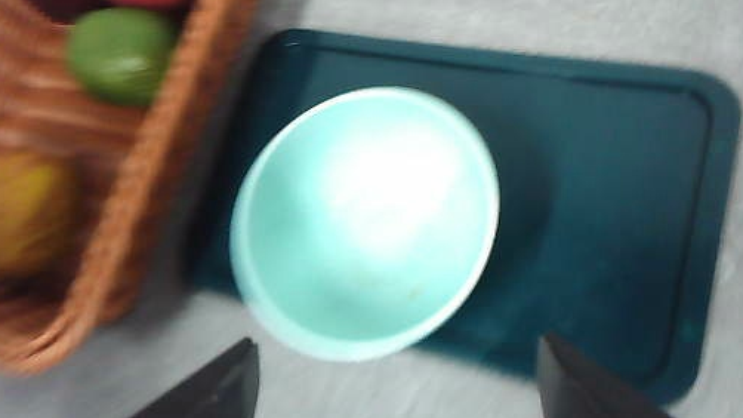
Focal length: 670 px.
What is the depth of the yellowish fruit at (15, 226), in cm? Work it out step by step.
Actual span ≈ 6.9 cm
Opposite edges: (7, 276), (29, 151)
Span in pixels = √((29 - 7)² + (276 - 151)²) = 127 px
Depth = focal length · actual span / span in pixels = 670 · 6.9 / 127 = 36.4 cm
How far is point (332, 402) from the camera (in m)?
0.332
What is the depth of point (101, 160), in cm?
40.7
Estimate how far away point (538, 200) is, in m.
0.333
